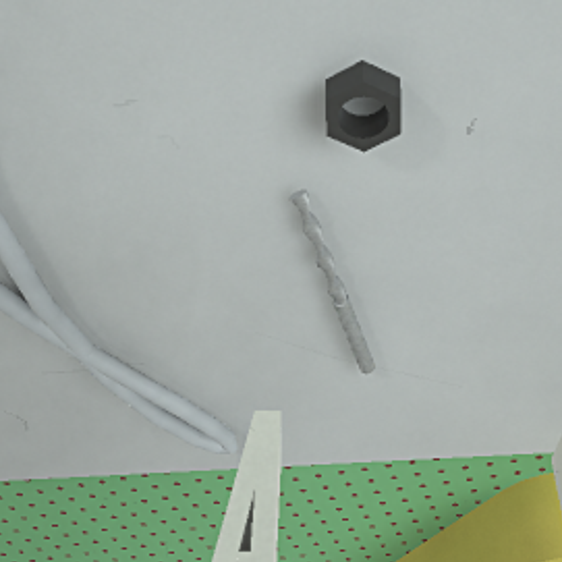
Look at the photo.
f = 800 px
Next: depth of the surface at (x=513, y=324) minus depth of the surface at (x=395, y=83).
6 centimetres

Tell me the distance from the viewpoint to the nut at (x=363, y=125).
18 centimetres

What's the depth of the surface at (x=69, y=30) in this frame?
17 centimetres

